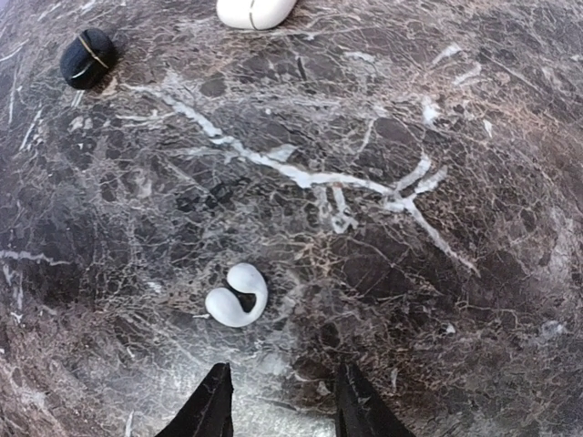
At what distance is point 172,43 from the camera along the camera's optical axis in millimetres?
175

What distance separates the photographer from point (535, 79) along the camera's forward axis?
12.2cm

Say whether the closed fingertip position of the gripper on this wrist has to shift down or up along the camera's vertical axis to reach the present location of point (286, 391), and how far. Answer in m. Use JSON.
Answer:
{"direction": "down", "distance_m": 0.024}

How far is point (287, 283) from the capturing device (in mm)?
132

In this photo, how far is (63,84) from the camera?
198 mm

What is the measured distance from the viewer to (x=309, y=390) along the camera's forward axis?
12.1 cm

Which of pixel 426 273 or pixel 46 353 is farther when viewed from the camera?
pixel 46 353

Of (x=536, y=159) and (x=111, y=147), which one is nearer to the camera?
(x=536, y=159)

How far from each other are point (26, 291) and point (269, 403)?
18.5cm

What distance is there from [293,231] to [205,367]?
0.08 metres

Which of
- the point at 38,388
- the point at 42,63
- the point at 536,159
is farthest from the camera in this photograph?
the point at 42,63

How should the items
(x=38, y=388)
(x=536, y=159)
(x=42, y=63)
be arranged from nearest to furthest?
(x=536, y=159), (x=38, y=388), (x=42, y=63)

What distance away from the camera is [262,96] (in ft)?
0.50

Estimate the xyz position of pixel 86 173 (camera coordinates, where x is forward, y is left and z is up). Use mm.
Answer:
(170, 124, 29)

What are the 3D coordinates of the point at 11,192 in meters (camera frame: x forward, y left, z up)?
(0.190, 0.225, 0.022)

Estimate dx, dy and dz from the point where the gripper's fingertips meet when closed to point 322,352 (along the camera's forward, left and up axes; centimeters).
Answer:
(3.0, -1.6, -0.5)

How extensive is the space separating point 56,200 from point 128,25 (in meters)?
0.15

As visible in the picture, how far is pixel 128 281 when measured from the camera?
0.15 meters

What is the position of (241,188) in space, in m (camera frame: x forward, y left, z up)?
(0.145, 0.019, 0.015)

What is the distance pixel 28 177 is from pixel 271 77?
0.20m

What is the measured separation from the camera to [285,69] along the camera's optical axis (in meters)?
0.15

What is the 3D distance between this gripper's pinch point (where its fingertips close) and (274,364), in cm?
3.5

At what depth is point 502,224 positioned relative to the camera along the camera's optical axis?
0.12 metres

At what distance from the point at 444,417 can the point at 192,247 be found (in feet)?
0.47

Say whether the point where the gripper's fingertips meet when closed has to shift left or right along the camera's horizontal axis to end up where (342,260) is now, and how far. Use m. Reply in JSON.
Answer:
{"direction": "right", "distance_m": 0.025}

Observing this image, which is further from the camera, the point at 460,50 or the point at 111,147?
the point at 111,147

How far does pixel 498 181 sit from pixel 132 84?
218mm
